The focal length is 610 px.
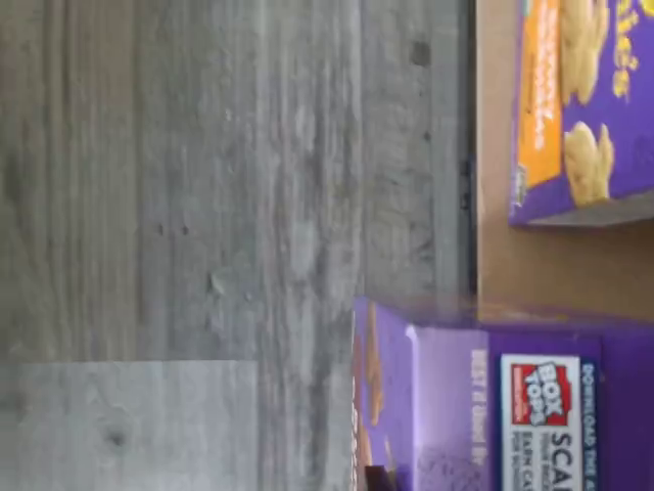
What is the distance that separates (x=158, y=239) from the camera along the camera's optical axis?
1.386 feet

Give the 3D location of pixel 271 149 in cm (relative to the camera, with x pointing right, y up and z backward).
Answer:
(-4.5, 7.4, -42.5)

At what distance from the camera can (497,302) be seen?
14.00 inches

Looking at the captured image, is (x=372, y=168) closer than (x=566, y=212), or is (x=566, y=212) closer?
(x=566, y=212)

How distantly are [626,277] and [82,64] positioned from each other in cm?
37.6

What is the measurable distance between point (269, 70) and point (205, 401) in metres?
0.231

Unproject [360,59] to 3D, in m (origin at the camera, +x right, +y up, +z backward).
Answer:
(0.017, 0.136, -0.427)

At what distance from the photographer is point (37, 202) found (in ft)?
1.387

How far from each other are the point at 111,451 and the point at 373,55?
323 millimetres

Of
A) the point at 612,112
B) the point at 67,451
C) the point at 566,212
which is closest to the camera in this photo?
the point at 612,112

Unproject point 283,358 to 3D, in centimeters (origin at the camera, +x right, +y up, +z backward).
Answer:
(-3.6, -7.0, -42.2)

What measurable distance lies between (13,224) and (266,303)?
18.0 cm

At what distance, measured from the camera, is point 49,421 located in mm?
420

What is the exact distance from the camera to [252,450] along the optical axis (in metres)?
0.420

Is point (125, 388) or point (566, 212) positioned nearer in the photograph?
point (566, 212)

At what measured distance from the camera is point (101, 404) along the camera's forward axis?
42.0 cm

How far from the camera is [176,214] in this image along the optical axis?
0.423m

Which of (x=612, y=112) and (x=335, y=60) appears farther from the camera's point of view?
(x=335, y=60)

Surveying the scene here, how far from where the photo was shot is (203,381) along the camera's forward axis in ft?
1.381

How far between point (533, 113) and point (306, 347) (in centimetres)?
21.1

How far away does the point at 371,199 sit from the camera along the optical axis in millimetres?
426

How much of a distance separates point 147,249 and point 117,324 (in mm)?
55

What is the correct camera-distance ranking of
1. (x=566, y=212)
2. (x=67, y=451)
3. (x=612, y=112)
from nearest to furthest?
(x=612, y=112) → (x=566, y=212) → (x=67, y=451)
